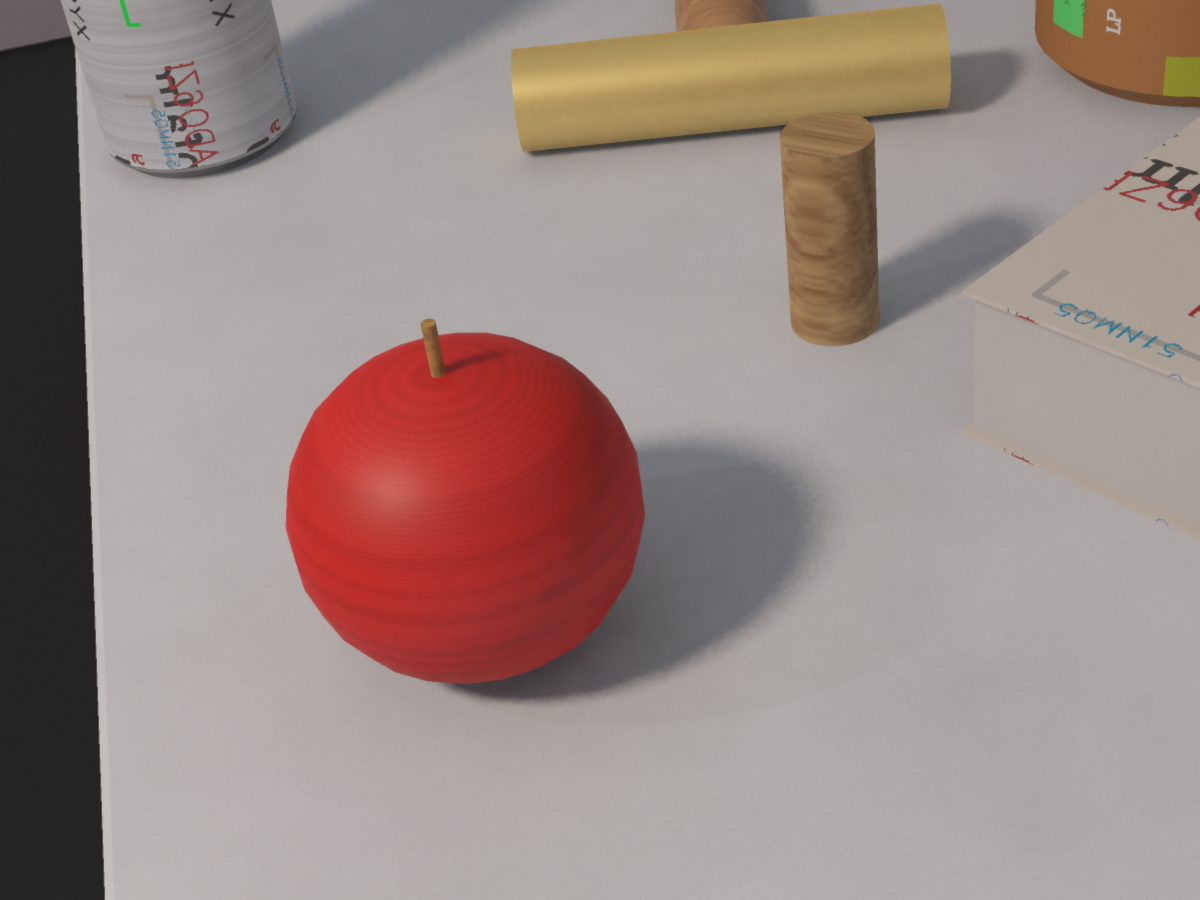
What's the camera's distance to the hammer located at (730, 74)? Measure in millimeters. Answer in JSON.
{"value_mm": 458}
What's the camera's distance to the cylinder located at (831, 227)? Measure in millimeters. Answer in JSON.
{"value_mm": 376}
What's the camera's distance to point (1102, 9)? Measure in millimeters. Answer in JSON.
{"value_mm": 449}
What's the camera's distance to point (125, 213)? Measure in millimeters. Answer in JSON.
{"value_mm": 479}
What's the camera's distance to point (295, 549)? Measure in millimeters. Answer in JSON.
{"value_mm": 307}
What's the camera's distance to point (618, 470)? Measure in millimeters. Answer in JSON.
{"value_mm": 304}
